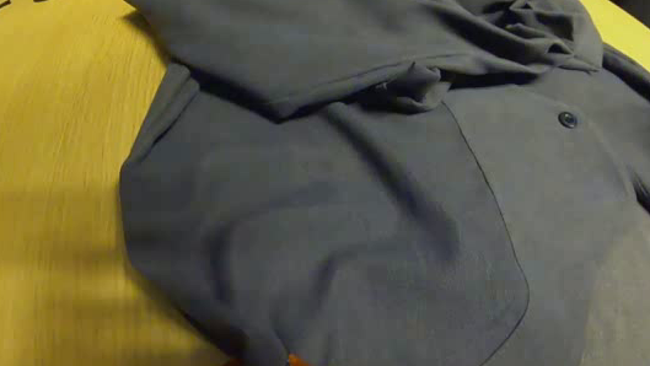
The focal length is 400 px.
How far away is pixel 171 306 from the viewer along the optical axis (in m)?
0.144

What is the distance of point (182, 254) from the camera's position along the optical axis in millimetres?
155

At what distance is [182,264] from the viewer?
0.152 m

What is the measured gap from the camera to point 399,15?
239 millimetres

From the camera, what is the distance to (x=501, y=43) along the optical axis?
0.813 feet

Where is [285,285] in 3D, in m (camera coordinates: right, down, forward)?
(-0.015, 0.046, 0.150)

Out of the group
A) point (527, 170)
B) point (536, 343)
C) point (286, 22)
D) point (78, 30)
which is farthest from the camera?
point (78, 30)

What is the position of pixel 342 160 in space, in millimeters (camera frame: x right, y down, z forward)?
(9, -13, 197)

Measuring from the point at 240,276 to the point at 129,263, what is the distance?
0.053 metres

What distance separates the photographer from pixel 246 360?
12.6 cm

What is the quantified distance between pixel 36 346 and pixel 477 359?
7.36 inches

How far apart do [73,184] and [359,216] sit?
151 millimetres

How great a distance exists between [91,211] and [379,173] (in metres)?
0.145

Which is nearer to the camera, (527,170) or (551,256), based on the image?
(551,256)

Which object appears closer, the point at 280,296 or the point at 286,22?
the point at 280,296

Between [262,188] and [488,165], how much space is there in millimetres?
121

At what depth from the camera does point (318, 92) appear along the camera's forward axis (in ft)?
0.691

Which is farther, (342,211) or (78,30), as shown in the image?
(78,30)

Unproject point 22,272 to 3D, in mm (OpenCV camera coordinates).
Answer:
(-144, 48, 143)

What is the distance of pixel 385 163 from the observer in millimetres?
193

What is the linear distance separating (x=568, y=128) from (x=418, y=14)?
0.132 meters

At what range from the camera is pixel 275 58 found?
0.732ft

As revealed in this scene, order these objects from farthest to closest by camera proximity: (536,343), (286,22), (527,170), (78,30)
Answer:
(78,30)
(286,22)
(527,170)
(536,343)
